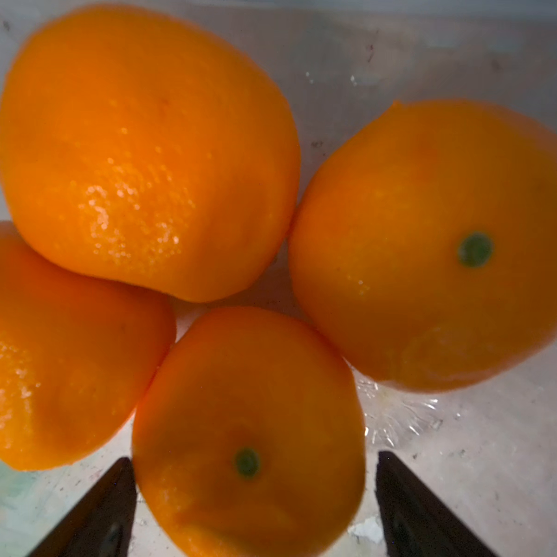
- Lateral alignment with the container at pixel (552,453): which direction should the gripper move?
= right
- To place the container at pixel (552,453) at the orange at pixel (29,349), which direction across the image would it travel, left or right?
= left
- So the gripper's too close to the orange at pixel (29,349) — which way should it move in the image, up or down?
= down
